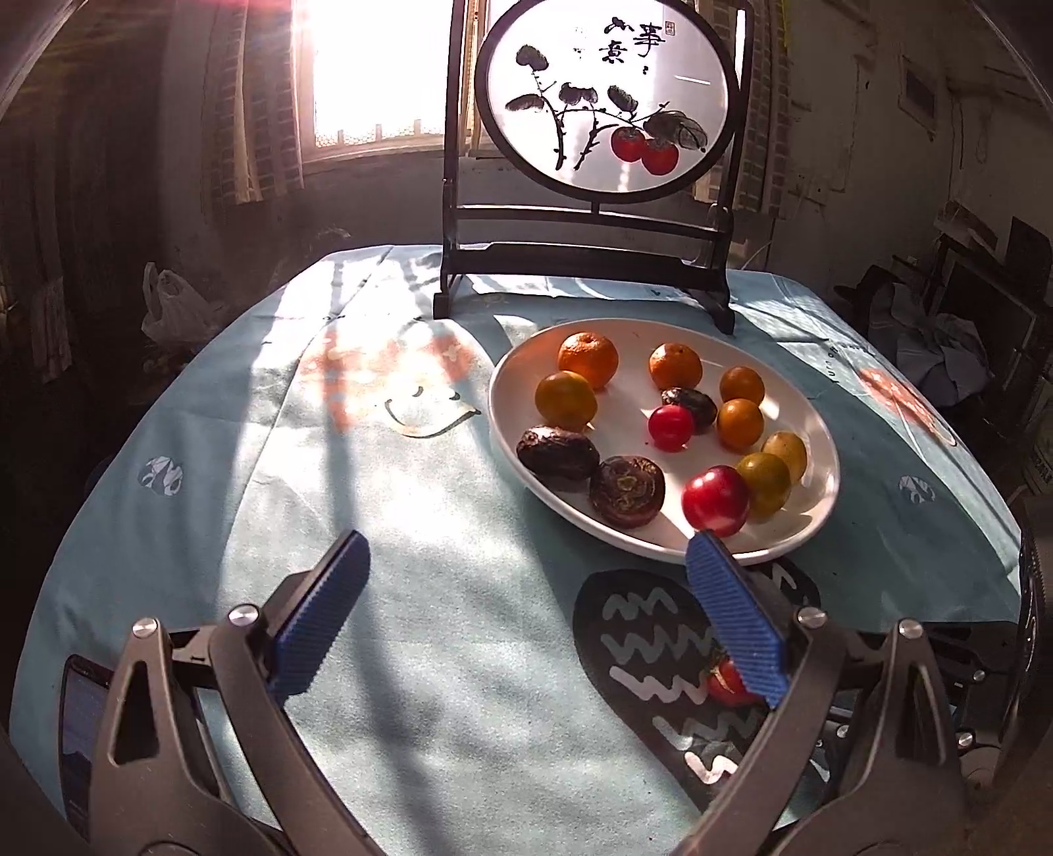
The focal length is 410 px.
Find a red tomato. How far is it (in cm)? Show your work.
Location: (670, 426)
Opposite edges: (670, 405), (670, 452)
Span in pixels = 452 - 405 = 47 px
Actual span ≈ 3.2 cm
Depth = focal length * actual span / span in pixels = 410 * 3.2 / 47 = 27.9 cm
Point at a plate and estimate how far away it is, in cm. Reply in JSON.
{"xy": [630, 396], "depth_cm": 31.7}
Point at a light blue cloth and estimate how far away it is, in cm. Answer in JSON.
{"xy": [451, 714], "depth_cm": 13.8}
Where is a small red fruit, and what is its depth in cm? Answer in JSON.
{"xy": [659, 155], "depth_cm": 38.0}
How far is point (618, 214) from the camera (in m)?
0.44
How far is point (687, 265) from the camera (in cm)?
47.9
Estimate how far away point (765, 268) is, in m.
1.03
